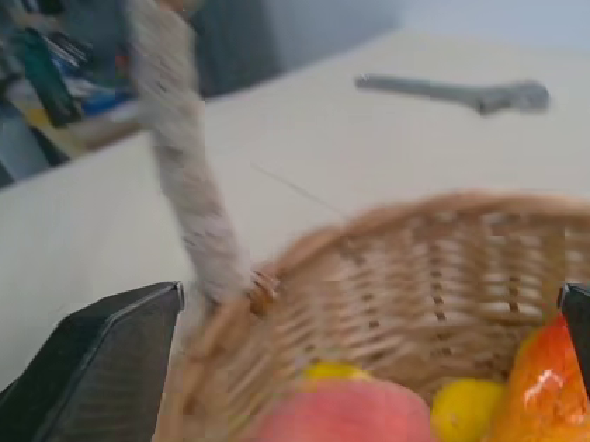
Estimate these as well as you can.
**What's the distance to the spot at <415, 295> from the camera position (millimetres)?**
~250 mm.

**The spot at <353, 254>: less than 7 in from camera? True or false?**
False.

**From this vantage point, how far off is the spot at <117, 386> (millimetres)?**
~73 mm.

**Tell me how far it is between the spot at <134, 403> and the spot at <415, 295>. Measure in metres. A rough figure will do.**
~0.19 m.

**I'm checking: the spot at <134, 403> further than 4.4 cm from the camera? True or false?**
True.

